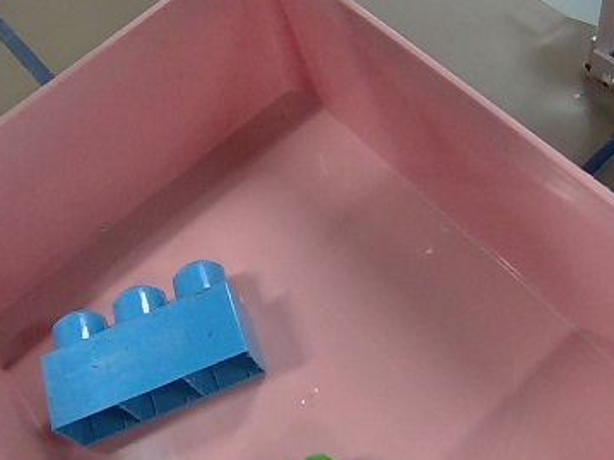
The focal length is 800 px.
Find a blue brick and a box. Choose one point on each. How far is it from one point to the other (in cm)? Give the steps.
Blue brick: at (166, 354), depth: about 35.8 cm
Box: at (481, 332), depth: about 36.3 cm
Gap across the image: about 14.3 cm
Depth gap = 36.3 - 35.8 = 0.5 cm
Distance = sqrt(gap across the image^2 + depth gap^2) = sqrt(14.3^2 + 0.5^2) = 14.3 cm
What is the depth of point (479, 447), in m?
0.338
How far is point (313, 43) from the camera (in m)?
0.404
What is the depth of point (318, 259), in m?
0.401
